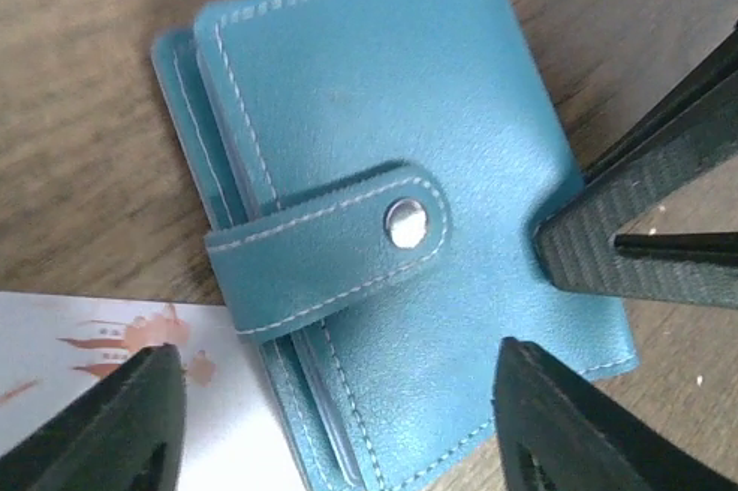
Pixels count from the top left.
For the card holder @ (379, 153) to get to the white card, it must be dragged across the image to the left.
the on-screen vertical direction for getting the white card to the card holder @ (379, 153) is up
